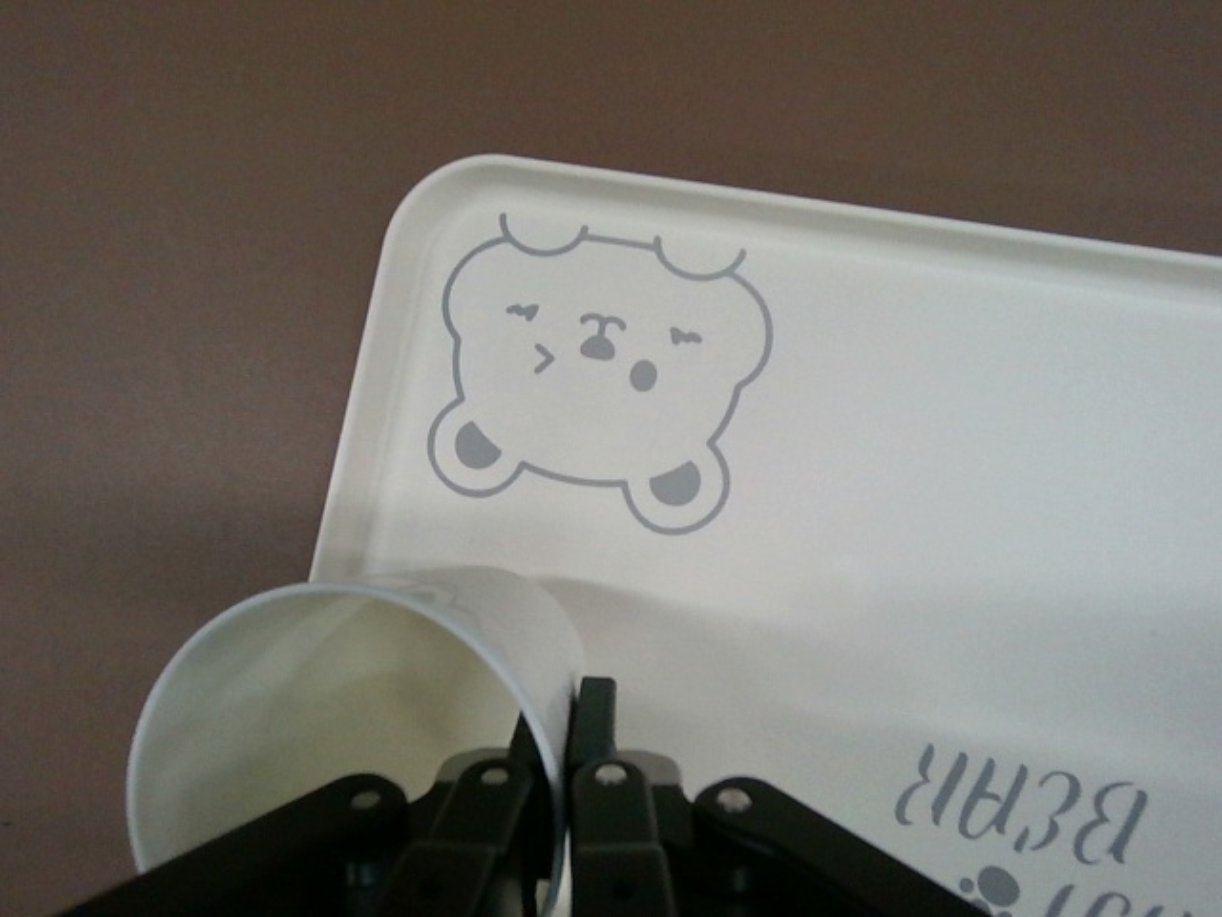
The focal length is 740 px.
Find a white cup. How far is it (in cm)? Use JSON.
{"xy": [319, 682], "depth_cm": 16.8}
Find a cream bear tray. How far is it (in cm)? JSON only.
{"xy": [860, 482], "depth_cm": 21.7}
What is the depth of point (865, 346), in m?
0.221
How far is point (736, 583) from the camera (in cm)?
21.8
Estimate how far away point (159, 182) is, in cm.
25.4
